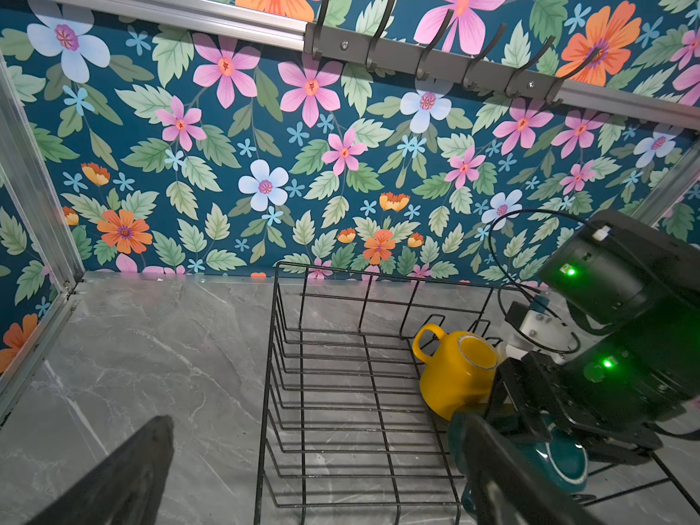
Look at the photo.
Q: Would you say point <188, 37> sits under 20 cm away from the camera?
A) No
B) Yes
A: A) No
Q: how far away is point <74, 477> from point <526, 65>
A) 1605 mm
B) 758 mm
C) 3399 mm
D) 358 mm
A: B) 758 mm
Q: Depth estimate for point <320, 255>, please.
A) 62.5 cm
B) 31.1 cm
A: A) 62.5 cm
